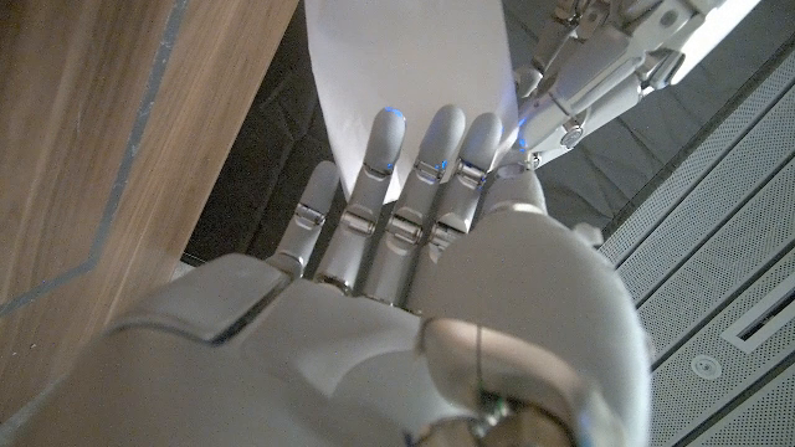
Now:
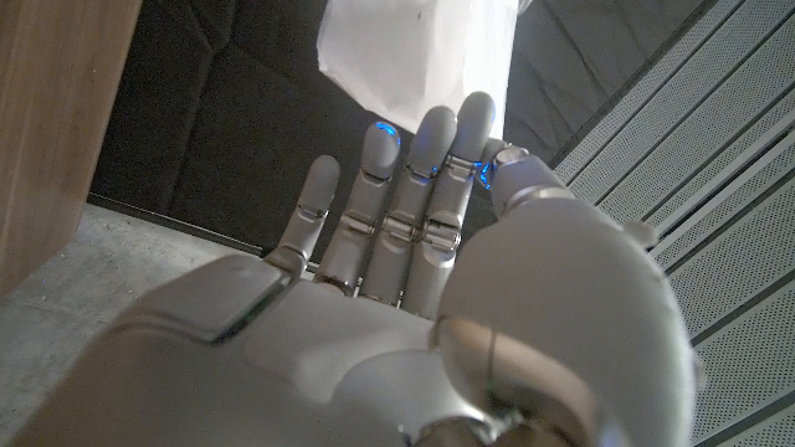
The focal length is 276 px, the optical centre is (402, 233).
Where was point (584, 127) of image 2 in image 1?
[642, 194]
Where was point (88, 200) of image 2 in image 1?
[181, 259]
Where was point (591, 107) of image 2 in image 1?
[647, 174]
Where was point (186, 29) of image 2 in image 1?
[276, 126]
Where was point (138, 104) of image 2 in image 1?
[232, 183]
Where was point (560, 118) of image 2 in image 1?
[613, 186]
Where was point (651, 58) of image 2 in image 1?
[710, 126]
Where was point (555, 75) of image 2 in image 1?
[602, 145]
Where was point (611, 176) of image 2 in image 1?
[685, 246]
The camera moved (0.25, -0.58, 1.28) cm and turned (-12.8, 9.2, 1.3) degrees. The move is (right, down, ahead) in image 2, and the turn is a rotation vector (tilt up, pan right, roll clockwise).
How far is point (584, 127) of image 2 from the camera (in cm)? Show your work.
Match in image 1: (642, 194)
Lens distortion: small
Corrected for the turn = (642, 194) rotated by (12.8, -9.2, -1.3) degrees = (582, 132)
Shift in y = 132 - 127 = 5 px, too small to triangulate
Depth: about 71.4 cm
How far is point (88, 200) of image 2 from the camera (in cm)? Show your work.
Match in image 1: (181, 259)
Lens distortion: small
Corrected for the turn = (181, 259) rotated by (12.8, -9.2, -1.3) degrees = (96, 203)
Shift in x = 96 - 88 = 8 px, too small to triangulate
Depth: about 54.5 cm
